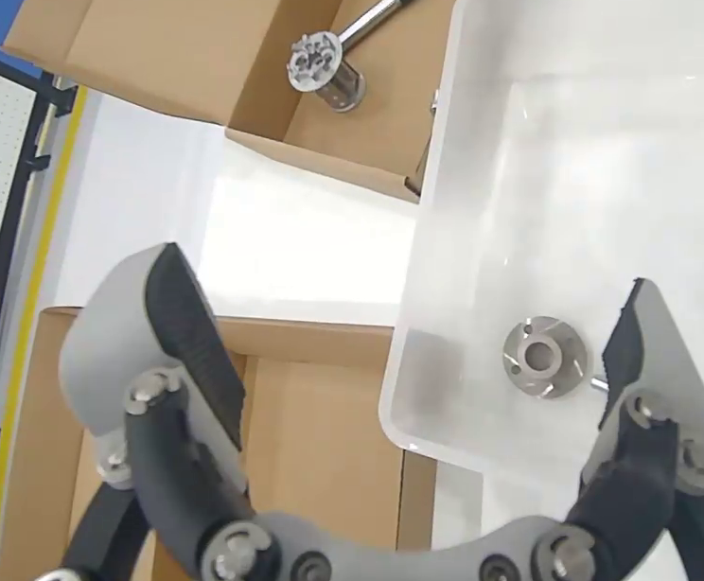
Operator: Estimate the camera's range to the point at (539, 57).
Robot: The camera is 33.7 cm from the point at (539, 57).
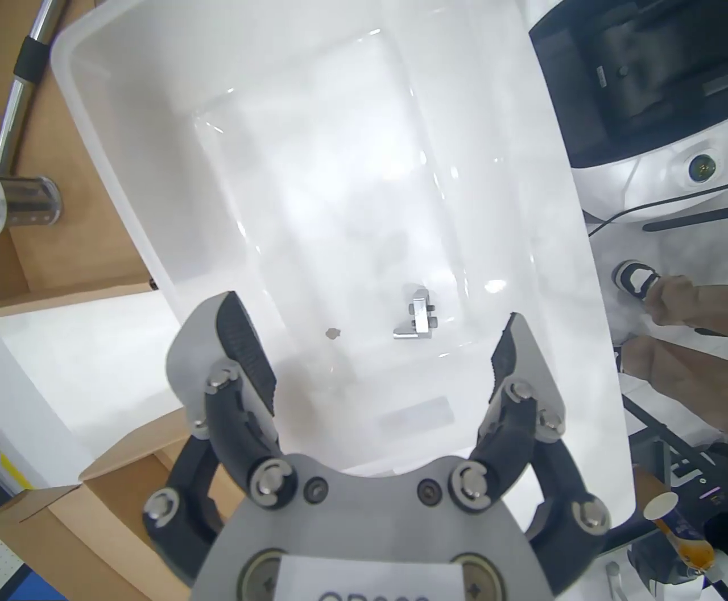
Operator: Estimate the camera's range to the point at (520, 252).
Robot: The camera is 23.1 cm from the point at (520, 252).
